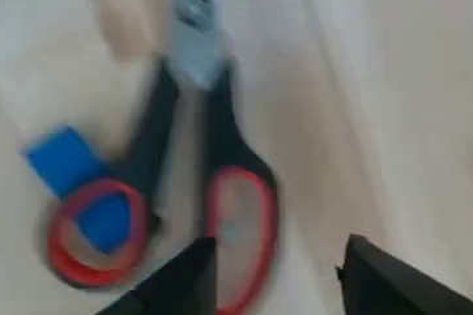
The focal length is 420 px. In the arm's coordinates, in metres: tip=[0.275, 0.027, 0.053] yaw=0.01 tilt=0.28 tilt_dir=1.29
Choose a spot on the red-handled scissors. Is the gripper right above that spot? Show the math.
Red-handled scissors: at (235, 213)
Where the gripper would land: (255, 216)
Error right in the image ≈ -0.007 m
Error up in the image ≈ 0.000 m
Image right, in the arm's axes = (cos(yaw), sin(yaw)) = (cos(0.01), sin(0.01)) = (1.000, 0.010)
Image up, in the arm's axes = (-sin(yaw), cos(yaw)) = (-0.010, 1.000)
Move = error right × image right + error up × image up = -0.007 × (1.000, 0.010) + 0.000 × (-0.010, 1.000) = (-0.007, 0.000) m
New position = tip + move = (0.275, 0.027) + (-0.007, 0.000) = (0.268, 0.027) m
Distance to move = √((-0.007)² + 0.000²) = 0.007 m
Lined up (within 0.02 m)? 0.007 < 0.02, so yes
